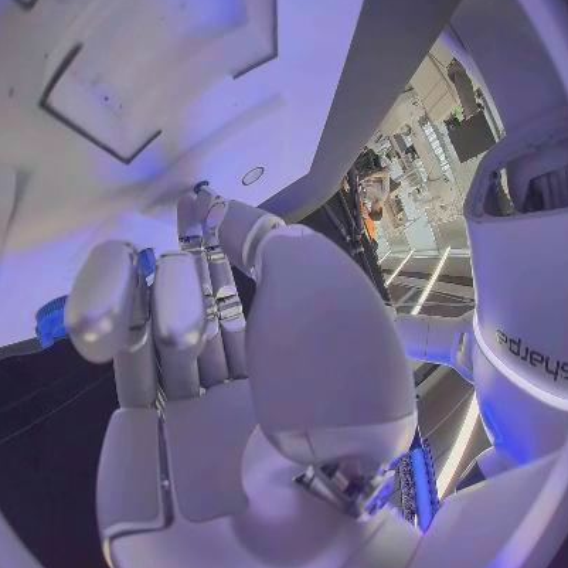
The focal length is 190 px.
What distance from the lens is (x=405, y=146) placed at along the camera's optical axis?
2.362 meters

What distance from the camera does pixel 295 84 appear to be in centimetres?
9.0

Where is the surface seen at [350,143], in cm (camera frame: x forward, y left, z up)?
(24.7, -10.4, 16.5)

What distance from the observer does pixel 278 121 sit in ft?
0.374

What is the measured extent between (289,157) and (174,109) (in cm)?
14.9

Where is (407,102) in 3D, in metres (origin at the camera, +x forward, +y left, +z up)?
(1.713, -1.638, 1.773)

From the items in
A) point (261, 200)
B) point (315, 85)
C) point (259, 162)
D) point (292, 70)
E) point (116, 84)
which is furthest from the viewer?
point (261, 200)

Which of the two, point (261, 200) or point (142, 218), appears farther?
point (261, 200)

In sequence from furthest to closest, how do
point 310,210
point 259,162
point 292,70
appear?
point 310,210 > point 259,162 > point 292,70

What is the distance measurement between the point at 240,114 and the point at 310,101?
0.197 ft

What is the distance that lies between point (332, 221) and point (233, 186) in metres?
0.608

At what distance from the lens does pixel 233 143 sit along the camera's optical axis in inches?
4.16

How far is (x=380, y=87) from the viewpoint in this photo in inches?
5.50

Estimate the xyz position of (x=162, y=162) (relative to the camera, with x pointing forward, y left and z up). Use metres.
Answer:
(0.081, 0.066, 0.053)

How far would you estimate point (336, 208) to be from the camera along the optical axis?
2.401ft

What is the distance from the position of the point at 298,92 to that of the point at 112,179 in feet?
0.387

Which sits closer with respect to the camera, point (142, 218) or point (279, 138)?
point (142, 218)

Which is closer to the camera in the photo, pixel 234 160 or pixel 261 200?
pixel 234 160

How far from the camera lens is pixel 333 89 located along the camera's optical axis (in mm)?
114

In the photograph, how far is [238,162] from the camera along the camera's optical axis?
0.423 ft

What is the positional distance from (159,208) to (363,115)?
9.06 inches

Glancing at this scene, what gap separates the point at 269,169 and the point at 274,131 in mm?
52

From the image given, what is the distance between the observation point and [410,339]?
1.359 feet
